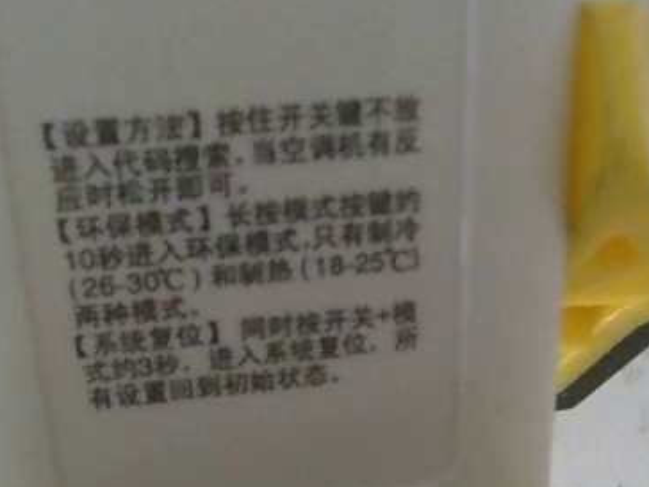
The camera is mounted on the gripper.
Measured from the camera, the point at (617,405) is 568 millimetres away.
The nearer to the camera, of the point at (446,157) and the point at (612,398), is the point at (446,157).
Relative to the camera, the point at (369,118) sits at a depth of 54 millimetres.
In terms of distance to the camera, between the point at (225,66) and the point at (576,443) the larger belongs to the point at (576,443).
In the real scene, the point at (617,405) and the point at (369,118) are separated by 580 millimetres, point to point.
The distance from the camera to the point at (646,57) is 59 millimetres.
